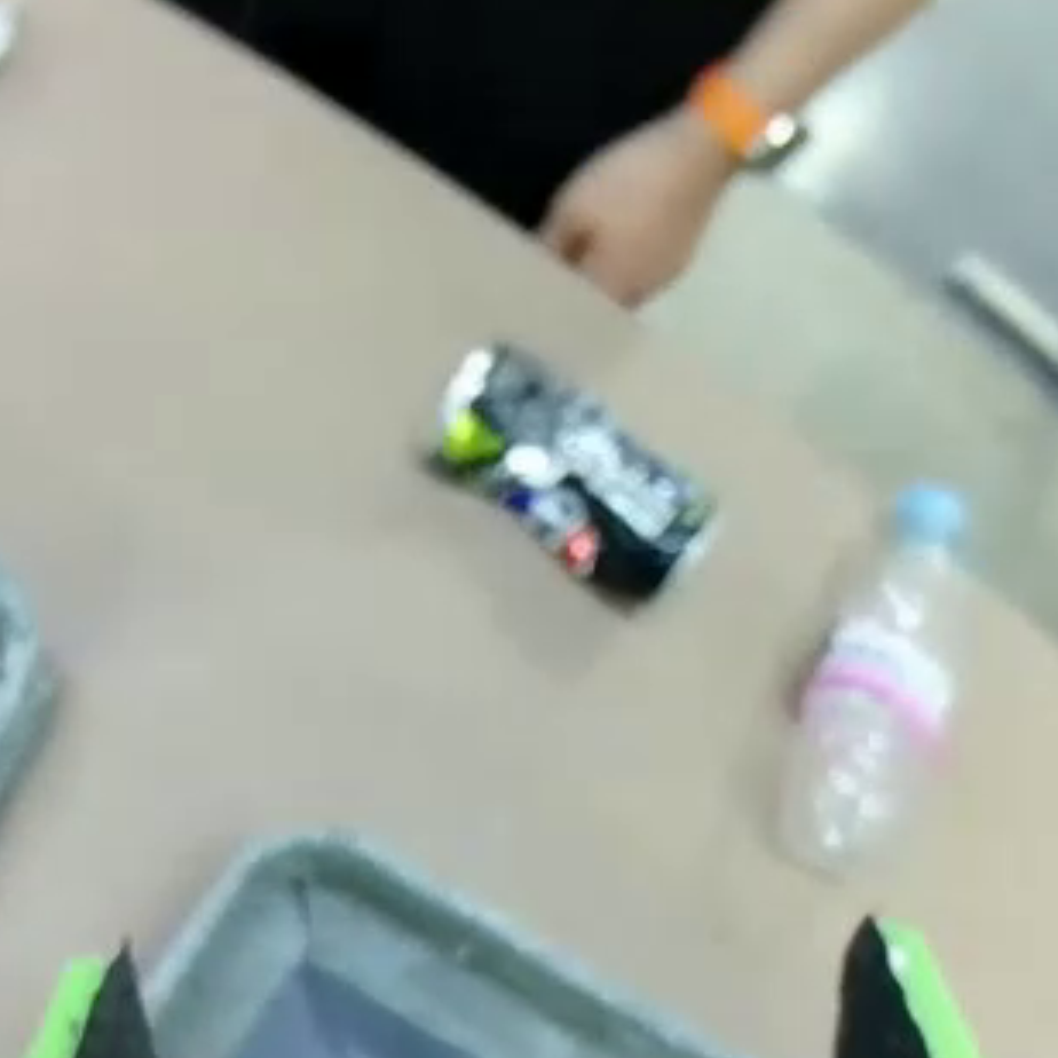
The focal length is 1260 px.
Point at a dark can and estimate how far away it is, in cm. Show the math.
Pixel: (575, 472)
Edges: (446, 385), (685, 565)
Apparent size = √((685 - 446)² + (565 - 385)²) = 299 px
Real size ≈ 11.0 cm
Depth = focal length · real size / apparent size = 1260 · 11.0 / 299 = 46.4 cm
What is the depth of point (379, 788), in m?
0.45
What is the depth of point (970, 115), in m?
1.94
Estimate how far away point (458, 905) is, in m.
0.36
